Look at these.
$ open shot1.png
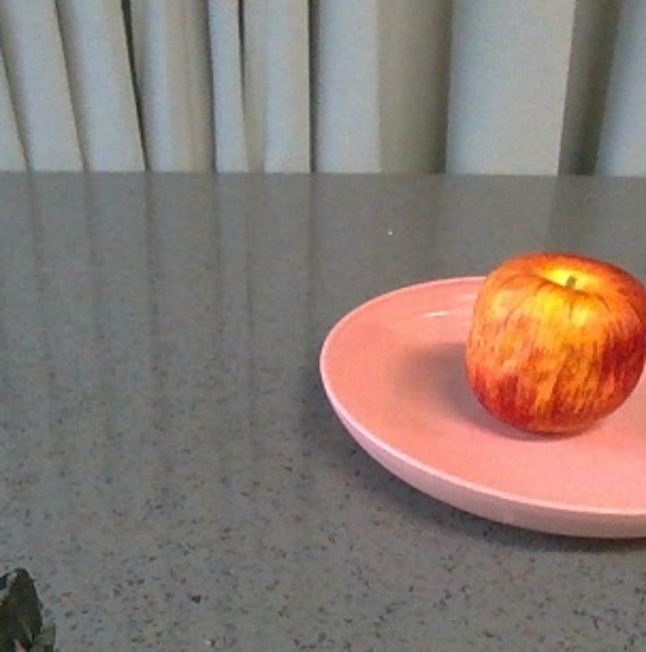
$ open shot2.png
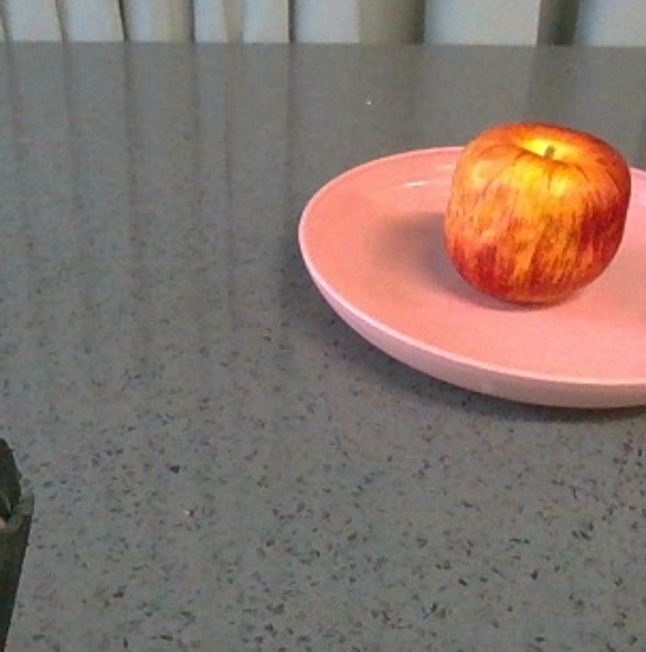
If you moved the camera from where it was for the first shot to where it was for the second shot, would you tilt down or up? down
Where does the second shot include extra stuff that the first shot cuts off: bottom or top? bottom
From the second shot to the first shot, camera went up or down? up
